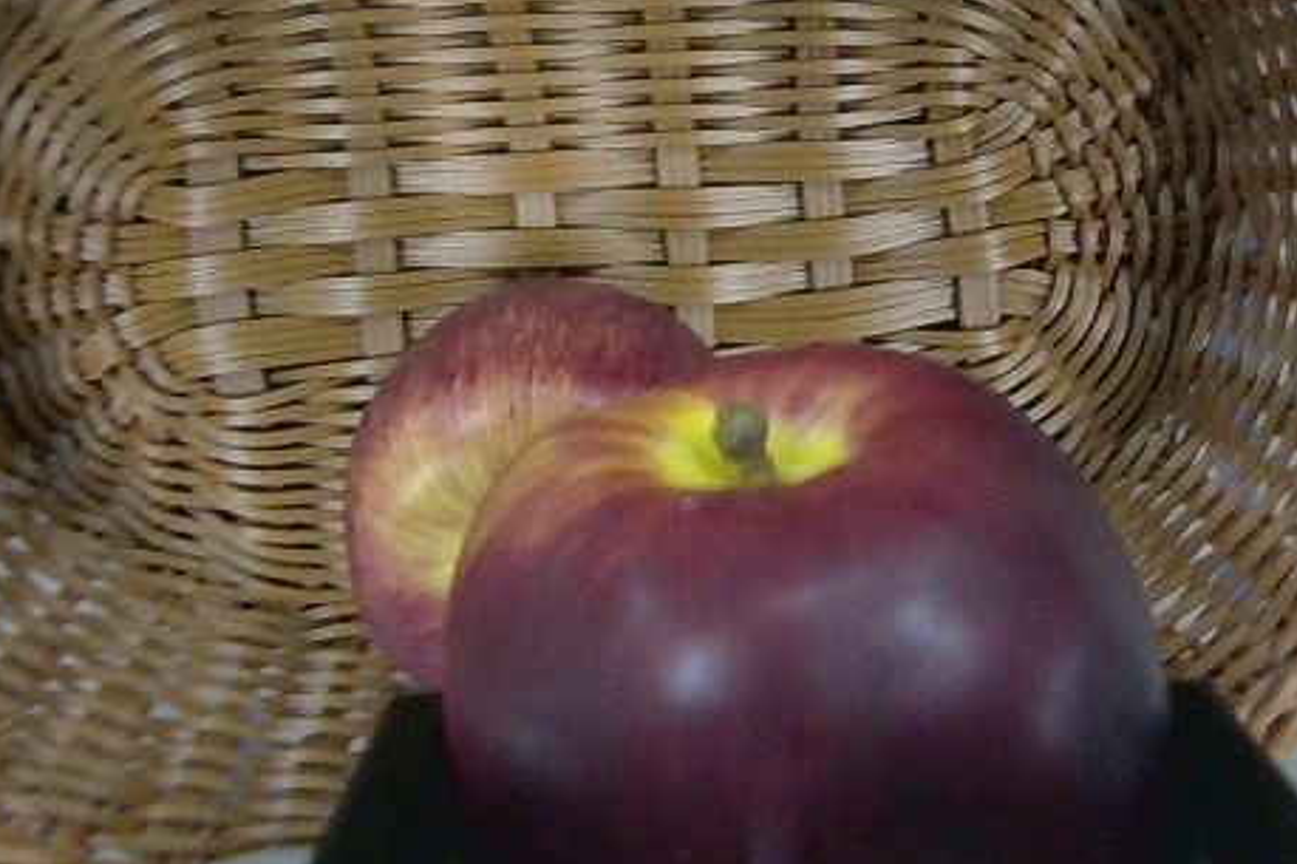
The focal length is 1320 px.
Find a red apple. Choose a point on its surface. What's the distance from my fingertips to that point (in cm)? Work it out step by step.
Where the fingertips would meet: pixel (793, 735), depth ≈ 16.0 cm
Red apple: pixel (800, 641), depth ≈ 12.6 cm
Ahead = object depth − fingertip depth = 12.6 − 16.0 = -3.4 cm
Right of the fingertips ≈ -0.2 cm
Down from the fingertips ≈ -2.1 cm
Straight-line distance = √(ahead² + right² + down²) = √((-3.4)² + (-0.2)² + (-2.1)²) = 4.0 cm
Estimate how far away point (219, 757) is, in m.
0.27
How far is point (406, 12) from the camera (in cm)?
27.4
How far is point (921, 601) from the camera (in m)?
0.13
